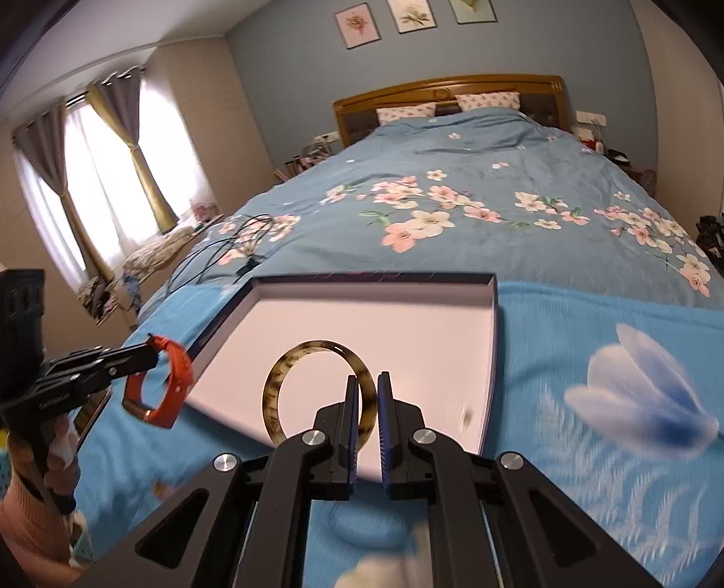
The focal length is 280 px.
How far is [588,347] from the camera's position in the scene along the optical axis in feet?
0.56

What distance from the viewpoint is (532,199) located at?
61.6cm

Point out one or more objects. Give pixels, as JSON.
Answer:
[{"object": "orange band", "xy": [173, 388]}, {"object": "tortoiseshell bangle", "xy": [281, 377]}]

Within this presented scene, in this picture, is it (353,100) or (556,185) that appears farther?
(353,100)

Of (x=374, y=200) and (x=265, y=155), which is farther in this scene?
(x=265, y=155)

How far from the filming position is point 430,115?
1.64 meters

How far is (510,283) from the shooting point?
0.804ft

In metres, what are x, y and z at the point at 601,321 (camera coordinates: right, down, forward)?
(0.210, 0.020, 0.181)

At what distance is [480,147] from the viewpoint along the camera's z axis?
3.704ft

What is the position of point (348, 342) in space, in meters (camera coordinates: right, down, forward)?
(-0.012, 0.044, 0.255)

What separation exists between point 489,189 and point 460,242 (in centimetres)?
37.0

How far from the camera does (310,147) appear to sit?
2.38 m

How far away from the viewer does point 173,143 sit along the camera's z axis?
1901 mm

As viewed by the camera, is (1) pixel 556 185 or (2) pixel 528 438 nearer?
(2) pixel 528 438

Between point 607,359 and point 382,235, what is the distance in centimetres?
42.1

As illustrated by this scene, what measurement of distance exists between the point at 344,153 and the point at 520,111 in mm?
1219

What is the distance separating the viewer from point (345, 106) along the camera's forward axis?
1.96 metres

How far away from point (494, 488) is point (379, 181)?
811 millimetres
